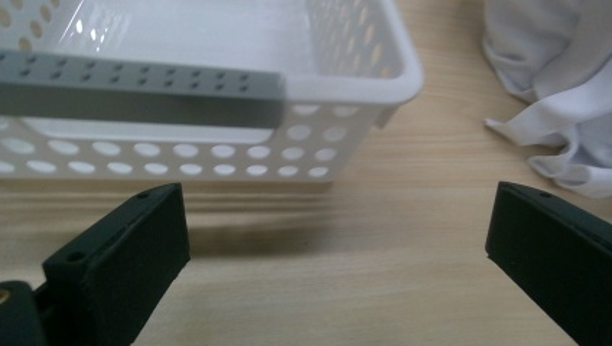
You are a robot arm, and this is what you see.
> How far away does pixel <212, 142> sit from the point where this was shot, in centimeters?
11.8 cm or so.
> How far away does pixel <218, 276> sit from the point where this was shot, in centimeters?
Roughly 12.9 cm.
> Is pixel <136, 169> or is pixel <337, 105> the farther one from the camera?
I'd go with pixel <136, 169>.
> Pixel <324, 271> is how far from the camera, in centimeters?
About 13.8 cm.
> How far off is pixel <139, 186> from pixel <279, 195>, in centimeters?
Best guess: 6.4 cm.
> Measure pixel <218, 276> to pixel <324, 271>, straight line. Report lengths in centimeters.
Close to 4.5 cm.
